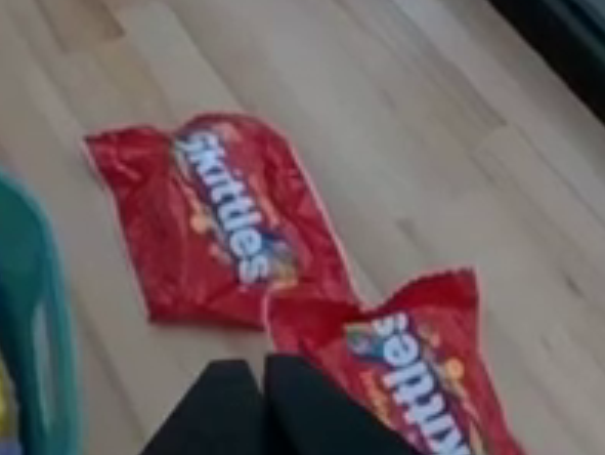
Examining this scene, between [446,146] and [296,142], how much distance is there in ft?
0.19

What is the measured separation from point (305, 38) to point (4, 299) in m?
0.18

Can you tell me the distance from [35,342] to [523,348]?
0.16m

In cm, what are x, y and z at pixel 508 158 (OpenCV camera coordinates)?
(7.3, -2.5, 38.4)

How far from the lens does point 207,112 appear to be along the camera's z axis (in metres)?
0.35

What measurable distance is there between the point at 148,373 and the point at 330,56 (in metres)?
0.16

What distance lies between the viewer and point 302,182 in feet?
1.12

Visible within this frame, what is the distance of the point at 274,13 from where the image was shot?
397 mm

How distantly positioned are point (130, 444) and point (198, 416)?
19.9 cm

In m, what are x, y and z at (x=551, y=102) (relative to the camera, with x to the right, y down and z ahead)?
(0.093, -0.048, 0.408)

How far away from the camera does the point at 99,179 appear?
0.33 meters

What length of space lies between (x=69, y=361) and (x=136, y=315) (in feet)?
0.26

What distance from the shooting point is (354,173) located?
0.36m

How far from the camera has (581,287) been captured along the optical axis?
0.36m

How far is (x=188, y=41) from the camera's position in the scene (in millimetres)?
375

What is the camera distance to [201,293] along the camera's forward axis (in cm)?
30.5

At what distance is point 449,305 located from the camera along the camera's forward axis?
31.2 centimetres

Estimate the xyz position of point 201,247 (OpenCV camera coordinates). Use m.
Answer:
(-0.033, 0.006, 0.310)
